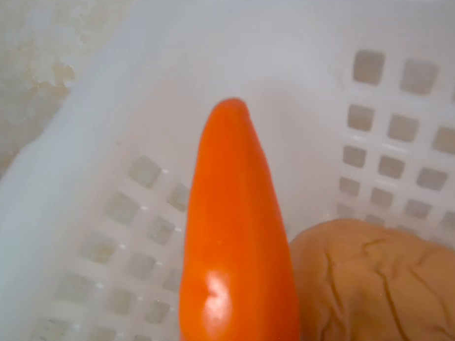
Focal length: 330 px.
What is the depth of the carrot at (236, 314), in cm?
6.9
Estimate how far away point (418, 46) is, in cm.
6.3
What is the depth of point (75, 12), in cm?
26.8
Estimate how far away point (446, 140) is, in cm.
7.7
